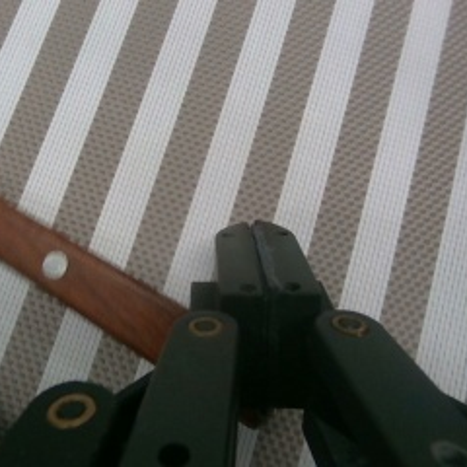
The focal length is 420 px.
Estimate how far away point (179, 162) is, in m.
0.117
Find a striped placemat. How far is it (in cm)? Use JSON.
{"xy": [162, 119], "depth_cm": 12.0}
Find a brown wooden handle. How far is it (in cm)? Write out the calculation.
Position in the image: (113, 298)
Opposite edges: (42, 286), (69, 241)
Size in pixels = √((69 − 42)² + (286 − 241)²) = 52 px
True size ≈ 1.1 cm
Depth = focal length × true size / size in pixels = 420 × 1.1 / 52 = 8.9 cm
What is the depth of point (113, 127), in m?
0.119
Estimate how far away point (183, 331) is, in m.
0.066
